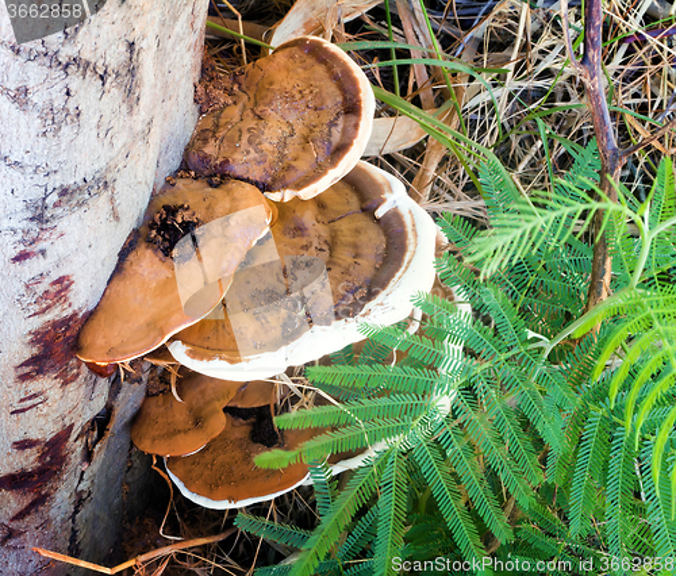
depth at pixel [307, 396] - 25 in
nearer of the brown fungus cap at pixel [352, 279] and pixel [214, 484] - The brown fungus cap at pixel [352, 279]
camera-to-small fungus at pixel [175, 268] distance - 15 in
measured depth of pixel [559, 298] - 18 in
pixel [260, 336] camera range - 17 in
